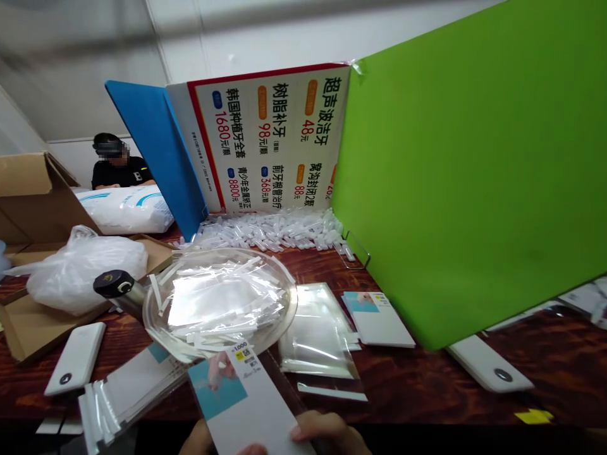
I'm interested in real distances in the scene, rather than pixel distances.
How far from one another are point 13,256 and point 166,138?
33.97 inches

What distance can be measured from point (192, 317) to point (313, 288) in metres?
0.324

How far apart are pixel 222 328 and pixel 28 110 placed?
2.222 m

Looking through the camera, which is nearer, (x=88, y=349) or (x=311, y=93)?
(x=88, y=349)

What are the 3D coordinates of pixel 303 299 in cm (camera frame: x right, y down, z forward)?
(-0.5, 24.6, 54.3)

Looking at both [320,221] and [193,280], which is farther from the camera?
[320,221]

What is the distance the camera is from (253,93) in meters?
0.514

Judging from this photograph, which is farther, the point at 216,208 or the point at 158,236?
the point at 216,208

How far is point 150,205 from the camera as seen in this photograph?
2.015 feet

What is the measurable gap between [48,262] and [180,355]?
1.664 ft

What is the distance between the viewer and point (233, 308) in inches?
15.59

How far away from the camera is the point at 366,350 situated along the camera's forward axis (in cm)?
46.5

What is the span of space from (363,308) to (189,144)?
0.783 metres

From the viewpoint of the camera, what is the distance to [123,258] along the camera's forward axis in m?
0.424

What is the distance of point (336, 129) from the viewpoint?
641 mm

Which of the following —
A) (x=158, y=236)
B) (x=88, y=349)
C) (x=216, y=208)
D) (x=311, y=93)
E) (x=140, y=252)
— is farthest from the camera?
(x=216, y=208)

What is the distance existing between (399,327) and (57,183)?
3.593 feet

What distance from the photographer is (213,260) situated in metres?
0.563

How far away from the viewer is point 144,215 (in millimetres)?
595

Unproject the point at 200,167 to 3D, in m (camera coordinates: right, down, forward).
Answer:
(-0.367, -0.296, 0.650)

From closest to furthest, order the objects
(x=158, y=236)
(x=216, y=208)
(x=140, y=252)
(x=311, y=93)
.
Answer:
(x=140, y=252) < (x=311, y=93) < (x=158, y=236) < (x=216, y=208)

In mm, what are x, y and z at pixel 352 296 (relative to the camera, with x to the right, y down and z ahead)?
(104, 217, 533)

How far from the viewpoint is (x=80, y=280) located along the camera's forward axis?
34.6 cm
